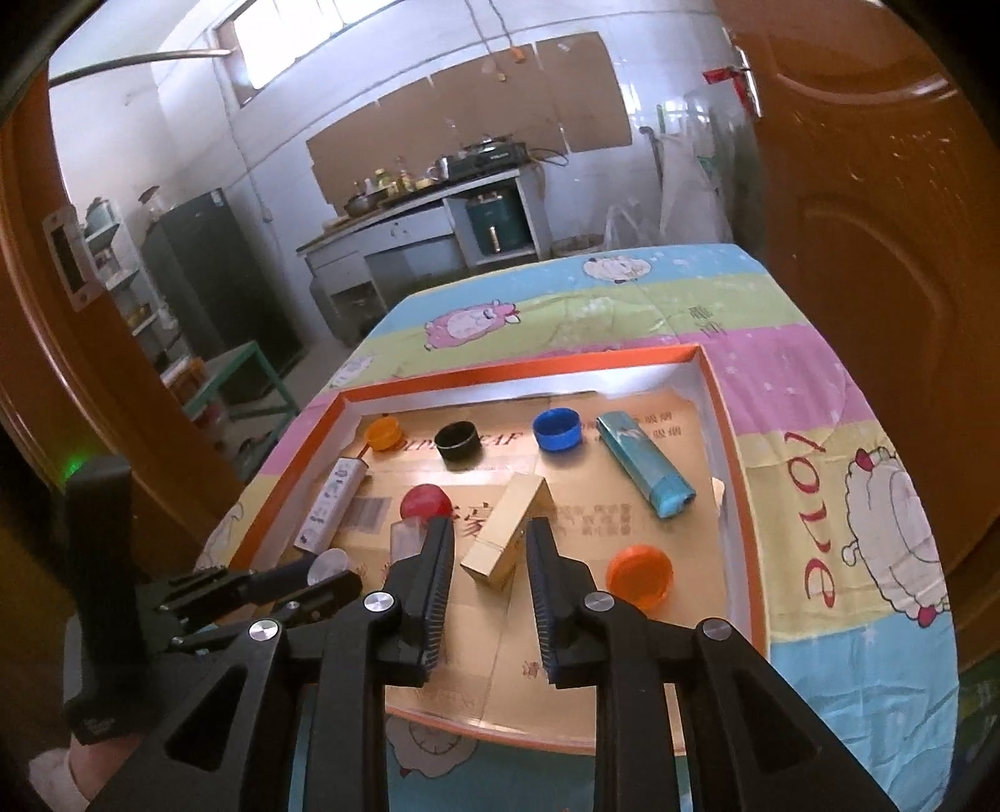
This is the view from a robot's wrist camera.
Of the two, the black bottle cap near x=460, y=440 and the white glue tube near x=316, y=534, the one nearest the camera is the white glue tube.
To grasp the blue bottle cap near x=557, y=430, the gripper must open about 1 inch.
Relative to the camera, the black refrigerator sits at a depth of 68 inches.
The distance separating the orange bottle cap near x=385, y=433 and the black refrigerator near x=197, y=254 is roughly 100 inches.
